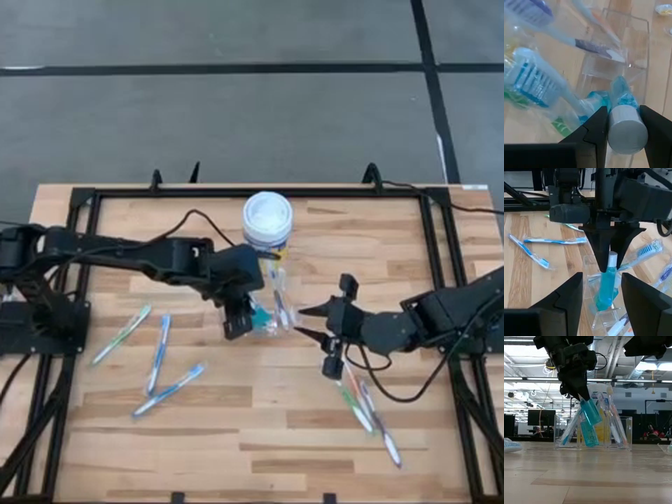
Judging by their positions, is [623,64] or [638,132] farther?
[623,64]

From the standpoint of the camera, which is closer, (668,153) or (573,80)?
(668,153)

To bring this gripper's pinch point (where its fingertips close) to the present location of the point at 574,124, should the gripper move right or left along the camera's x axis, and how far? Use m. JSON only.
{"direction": "left", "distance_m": 0.036}

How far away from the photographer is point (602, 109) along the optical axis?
0.314ft

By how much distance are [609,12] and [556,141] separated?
21.8 cm

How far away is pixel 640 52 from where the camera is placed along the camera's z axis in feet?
0.792

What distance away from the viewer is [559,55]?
0.236 meters

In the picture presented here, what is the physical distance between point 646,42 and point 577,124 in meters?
0.197

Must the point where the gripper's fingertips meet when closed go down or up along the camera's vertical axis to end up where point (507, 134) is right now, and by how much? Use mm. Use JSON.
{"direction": "down", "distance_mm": 47}

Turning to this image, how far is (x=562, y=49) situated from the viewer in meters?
0.238

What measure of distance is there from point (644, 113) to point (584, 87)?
0.148 meters

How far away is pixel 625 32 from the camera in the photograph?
0.246 metres

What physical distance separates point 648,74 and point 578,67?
0.112m

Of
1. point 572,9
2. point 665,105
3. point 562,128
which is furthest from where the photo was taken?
point 572,9

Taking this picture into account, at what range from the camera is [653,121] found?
0.243 feet

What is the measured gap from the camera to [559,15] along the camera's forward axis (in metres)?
0.247

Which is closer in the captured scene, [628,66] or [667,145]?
[667,145]

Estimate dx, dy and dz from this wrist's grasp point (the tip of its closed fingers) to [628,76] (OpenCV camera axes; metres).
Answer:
(0.038, -0.032, 0.128)

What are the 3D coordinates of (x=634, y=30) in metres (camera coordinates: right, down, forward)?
(0.079, -0.091, 0.247)

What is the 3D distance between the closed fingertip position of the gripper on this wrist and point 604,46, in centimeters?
15.7

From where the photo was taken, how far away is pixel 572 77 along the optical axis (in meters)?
0.232

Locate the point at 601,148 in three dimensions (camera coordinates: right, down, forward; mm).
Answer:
(6, 30, 69)

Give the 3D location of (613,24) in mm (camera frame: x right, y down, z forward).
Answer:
(43, -100, 248)

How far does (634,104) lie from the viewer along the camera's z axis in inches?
3.95

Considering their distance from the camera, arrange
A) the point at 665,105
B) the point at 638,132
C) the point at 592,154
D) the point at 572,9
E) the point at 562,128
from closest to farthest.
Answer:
the point at 592,154 → the point at 638,132 → the point at 562,128 → the point at 665,105 → the point at 572,9

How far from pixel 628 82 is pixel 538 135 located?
151 millimetres
